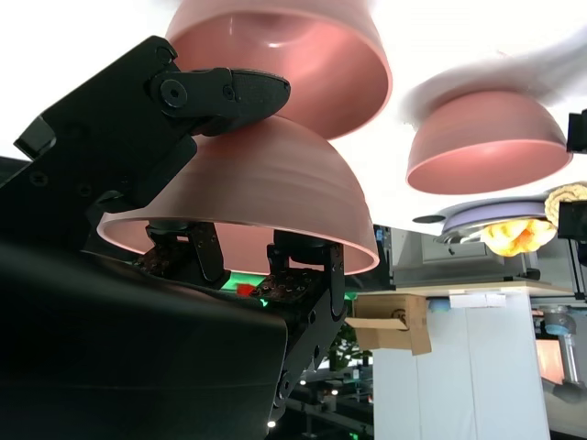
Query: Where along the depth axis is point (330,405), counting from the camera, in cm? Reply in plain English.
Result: Measured from the camera, point (330,405) is 507.5 cm away.
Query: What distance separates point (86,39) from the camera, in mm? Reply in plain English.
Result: The camera sees point (86,39) at a depth of 233 mm.
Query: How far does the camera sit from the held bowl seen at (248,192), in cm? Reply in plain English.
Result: The held bowl seen at (248,192) has a depth from the camera of 10.9 cm.
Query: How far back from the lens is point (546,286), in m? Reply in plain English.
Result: The range from the camera to point (546,286) is 1.508 m.
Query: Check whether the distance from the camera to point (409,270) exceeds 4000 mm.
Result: No
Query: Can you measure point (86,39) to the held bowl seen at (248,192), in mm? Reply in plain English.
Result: The estimated distance from the held bowl seen at (248,192) to point (86,39) is 205 mm.
